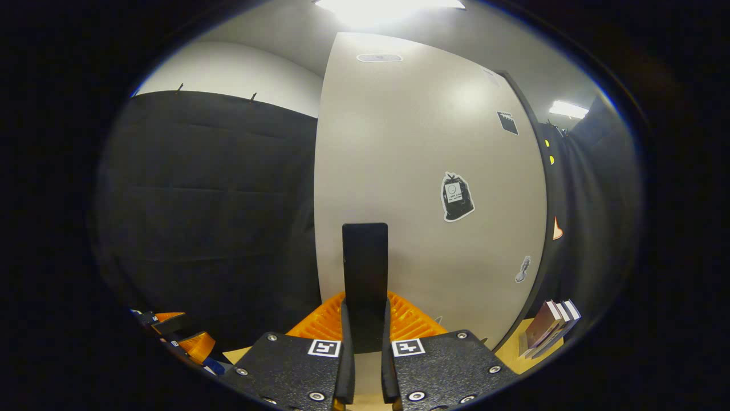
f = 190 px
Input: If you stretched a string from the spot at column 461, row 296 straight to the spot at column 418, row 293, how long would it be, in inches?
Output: About 1.7 in.
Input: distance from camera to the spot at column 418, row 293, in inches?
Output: About 6.0 in.
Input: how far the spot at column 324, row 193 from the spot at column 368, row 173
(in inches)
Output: About 2.0 in.
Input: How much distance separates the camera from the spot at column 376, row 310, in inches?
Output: About 4.4 in.
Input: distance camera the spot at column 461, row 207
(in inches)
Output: About 5.4 in.
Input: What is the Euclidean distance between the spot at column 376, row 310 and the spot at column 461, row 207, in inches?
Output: About 4.5 in.
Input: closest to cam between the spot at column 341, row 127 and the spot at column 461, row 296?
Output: The spot at column 461, row 296.
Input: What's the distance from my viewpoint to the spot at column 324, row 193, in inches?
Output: About 7.0 in.
